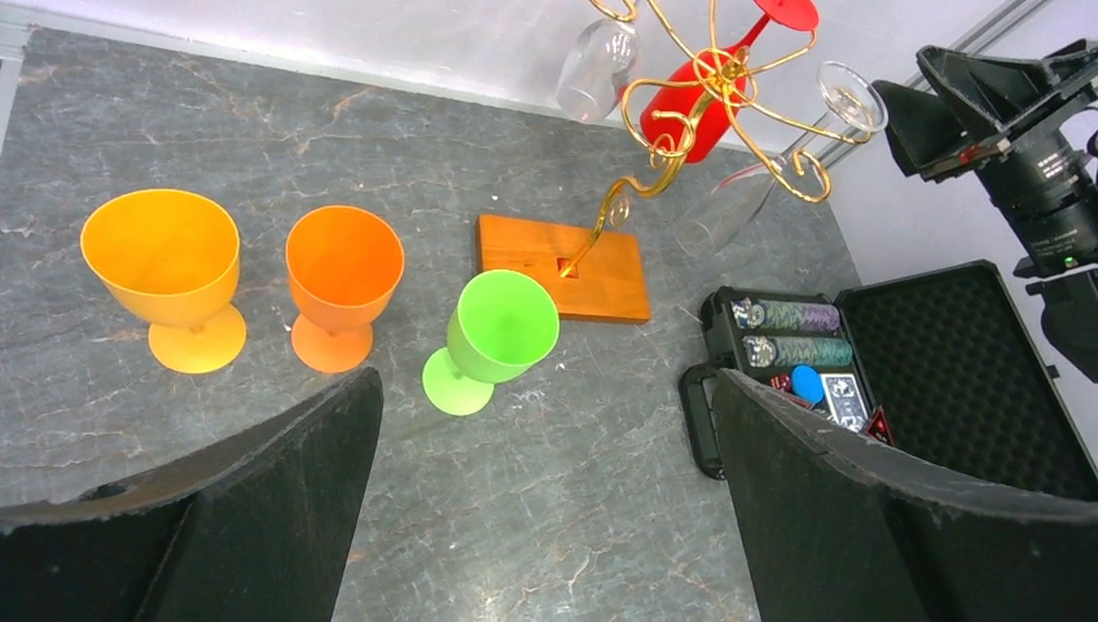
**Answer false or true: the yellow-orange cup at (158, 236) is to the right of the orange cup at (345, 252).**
false

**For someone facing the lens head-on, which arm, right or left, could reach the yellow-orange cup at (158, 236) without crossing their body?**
right

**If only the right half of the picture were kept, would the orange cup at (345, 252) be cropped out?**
yes

